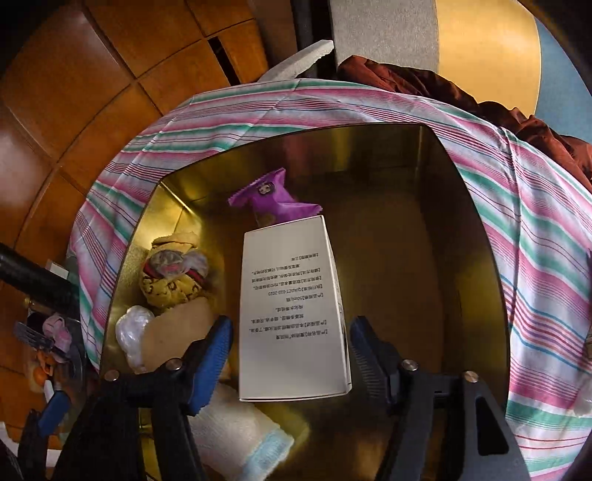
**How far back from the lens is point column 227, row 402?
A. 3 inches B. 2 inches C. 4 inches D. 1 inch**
C.

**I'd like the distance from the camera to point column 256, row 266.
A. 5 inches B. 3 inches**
A.

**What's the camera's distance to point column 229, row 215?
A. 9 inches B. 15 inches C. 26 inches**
A.

